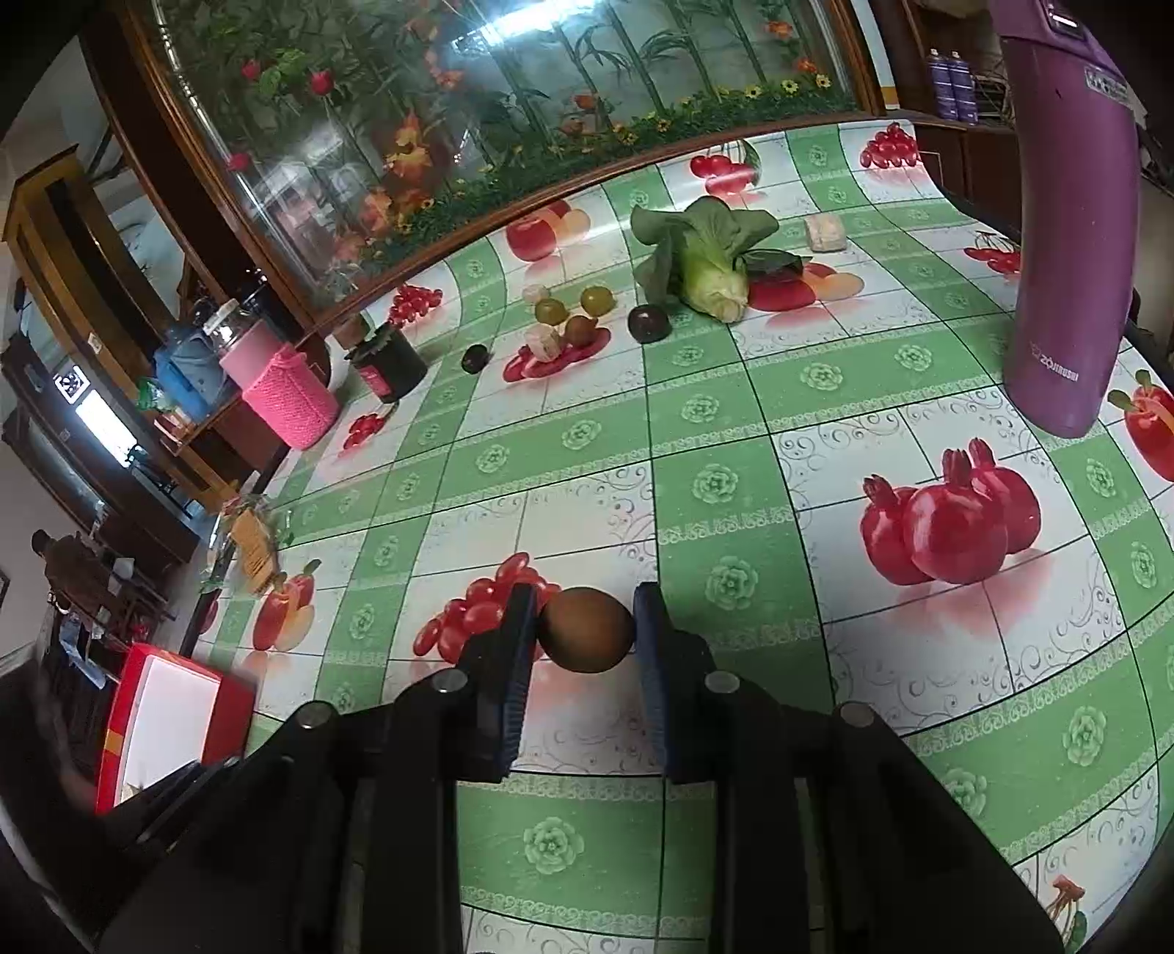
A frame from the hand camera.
Could a parallel gripper set to 0.01 m close around the brown fruit @ (585, 627)?
No
Depth reading at the brown fruit @ (585, 627)? I need it in m. Round it. Digits only.
0.11
